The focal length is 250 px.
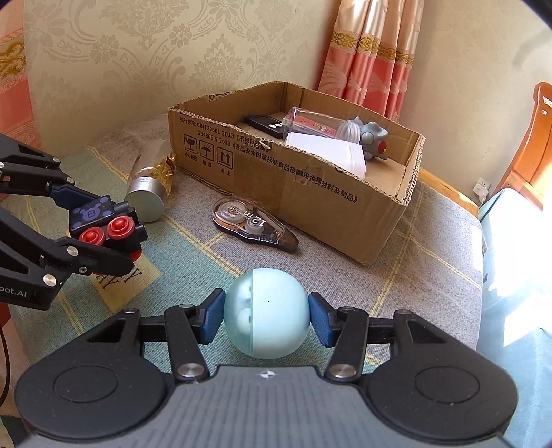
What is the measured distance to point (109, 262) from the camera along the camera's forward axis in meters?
0.134

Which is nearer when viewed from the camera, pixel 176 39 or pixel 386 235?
pixel 386 235

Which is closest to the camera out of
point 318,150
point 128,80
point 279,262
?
point 279,262

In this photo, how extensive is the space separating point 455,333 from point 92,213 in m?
0.318

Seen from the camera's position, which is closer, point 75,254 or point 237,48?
point 75,254

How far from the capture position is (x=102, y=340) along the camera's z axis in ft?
0.221

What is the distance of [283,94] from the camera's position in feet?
1.329

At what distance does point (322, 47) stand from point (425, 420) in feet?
3.211

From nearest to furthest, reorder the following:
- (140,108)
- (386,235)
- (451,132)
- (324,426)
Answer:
(324,426), (386,235), (140,108), (451,132)

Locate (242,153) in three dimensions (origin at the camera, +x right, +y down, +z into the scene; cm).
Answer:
(-2.2, -7.4, 22.2)

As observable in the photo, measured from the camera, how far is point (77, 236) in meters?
0.136

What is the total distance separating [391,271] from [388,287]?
2.1 cm

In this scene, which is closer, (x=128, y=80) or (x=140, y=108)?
(x=128, y=80)

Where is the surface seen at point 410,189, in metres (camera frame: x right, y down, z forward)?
(0.119, -0.039, 0.187)

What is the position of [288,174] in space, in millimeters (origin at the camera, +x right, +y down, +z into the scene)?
(18, -51, 208)

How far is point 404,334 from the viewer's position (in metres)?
0.069

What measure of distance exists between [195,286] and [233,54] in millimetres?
516

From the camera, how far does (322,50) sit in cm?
71.7

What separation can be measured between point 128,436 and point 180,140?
0.275m

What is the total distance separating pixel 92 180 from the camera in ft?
0.873

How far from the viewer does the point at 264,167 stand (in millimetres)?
218

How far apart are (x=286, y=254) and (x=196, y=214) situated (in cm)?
9.5

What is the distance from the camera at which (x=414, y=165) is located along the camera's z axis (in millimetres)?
220
